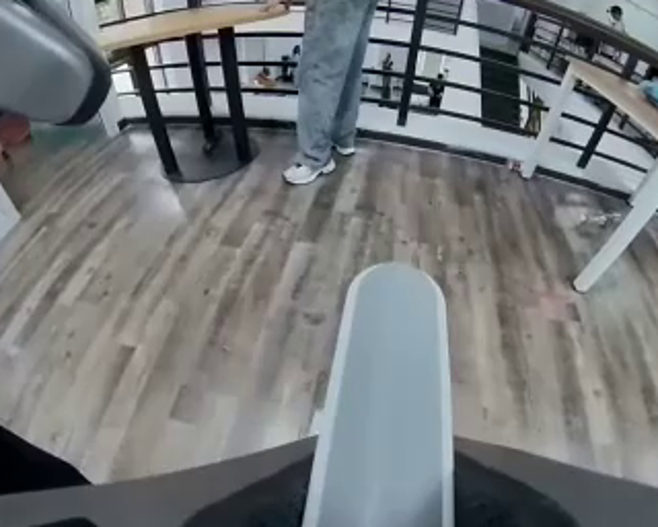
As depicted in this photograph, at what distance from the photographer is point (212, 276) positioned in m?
1.155

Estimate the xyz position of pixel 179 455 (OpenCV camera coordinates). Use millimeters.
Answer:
(-421, 508, 744)

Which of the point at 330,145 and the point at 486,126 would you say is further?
the point at 486,126

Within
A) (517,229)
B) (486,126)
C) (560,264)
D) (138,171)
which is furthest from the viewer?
(486,126)

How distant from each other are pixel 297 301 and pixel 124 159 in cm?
158.1

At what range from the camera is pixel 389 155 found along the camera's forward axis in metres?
1.733

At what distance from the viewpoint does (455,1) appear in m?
4.918

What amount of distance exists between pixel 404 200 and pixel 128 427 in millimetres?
1387

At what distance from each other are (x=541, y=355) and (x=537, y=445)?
0.322 m

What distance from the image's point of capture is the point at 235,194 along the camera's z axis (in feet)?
4.885

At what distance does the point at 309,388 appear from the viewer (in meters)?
0.869

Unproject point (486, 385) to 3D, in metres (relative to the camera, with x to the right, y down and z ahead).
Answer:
(0.476, 0.381, 0.836)

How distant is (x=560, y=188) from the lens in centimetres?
159.5

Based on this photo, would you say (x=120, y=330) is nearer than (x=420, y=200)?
Yes

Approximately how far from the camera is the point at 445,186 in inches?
60.69

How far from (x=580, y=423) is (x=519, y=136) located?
1.891 metres

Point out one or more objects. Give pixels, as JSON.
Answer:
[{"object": "railing", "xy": [434, 13]}, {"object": "white handle", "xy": [381, 418]}]

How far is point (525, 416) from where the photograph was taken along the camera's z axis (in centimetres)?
75.8
